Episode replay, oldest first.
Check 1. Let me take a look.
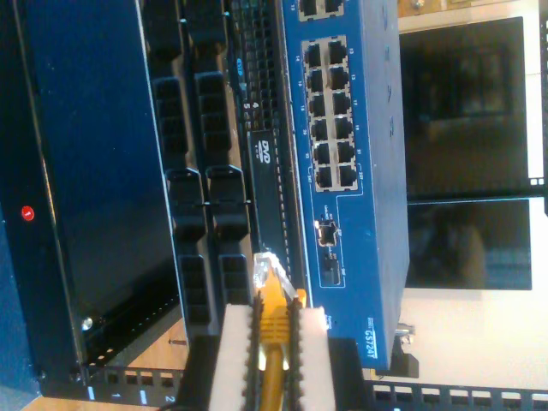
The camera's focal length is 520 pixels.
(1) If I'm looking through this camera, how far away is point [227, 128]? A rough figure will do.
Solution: 0.3m.
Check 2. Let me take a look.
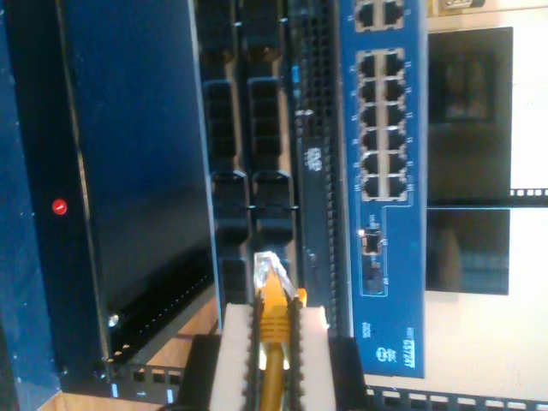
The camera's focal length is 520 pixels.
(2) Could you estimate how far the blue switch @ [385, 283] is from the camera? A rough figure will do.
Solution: Estimated at 0.3m.
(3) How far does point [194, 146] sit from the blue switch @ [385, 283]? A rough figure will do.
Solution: They're about 0.4m apart.
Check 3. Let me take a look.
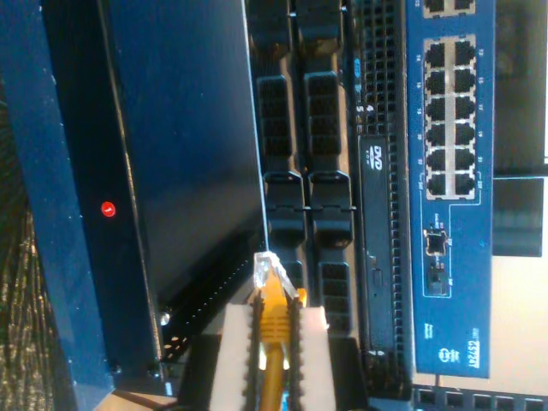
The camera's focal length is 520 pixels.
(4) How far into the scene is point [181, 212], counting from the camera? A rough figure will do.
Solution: Roughly 0.5m.
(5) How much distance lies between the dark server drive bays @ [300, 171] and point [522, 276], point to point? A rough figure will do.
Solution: Roughly 2.8m.
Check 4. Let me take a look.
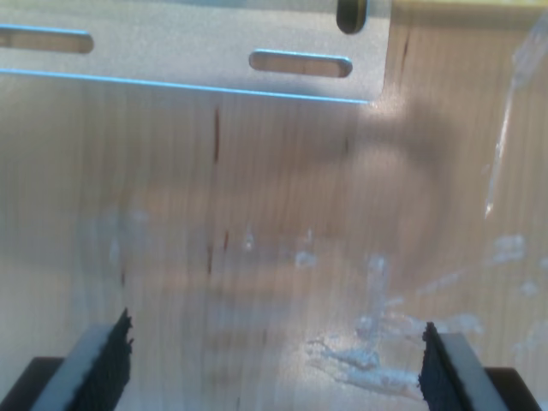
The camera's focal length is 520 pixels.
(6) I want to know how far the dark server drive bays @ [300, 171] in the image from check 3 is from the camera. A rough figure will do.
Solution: Its depth is about 0.3m.
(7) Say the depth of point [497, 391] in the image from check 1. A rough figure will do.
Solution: Roughly 0.3m from the viewpoint.
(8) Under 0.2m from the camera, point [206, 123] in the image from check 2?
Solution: no
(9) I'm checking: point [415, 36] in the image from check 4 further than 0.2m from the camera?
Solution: no
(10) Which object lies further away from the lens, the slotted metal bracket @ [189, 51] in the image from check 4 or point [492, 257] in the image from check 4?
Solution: Point [492, 257] in the image from check 4 is farther.
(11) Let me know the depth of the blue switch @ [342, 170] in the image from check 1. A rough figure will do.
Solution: Approximately 0.3m.
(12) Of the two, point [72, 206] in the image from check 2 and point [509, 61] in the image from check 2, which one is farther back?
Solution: Looks like point [509, 61] in the image from check 2.
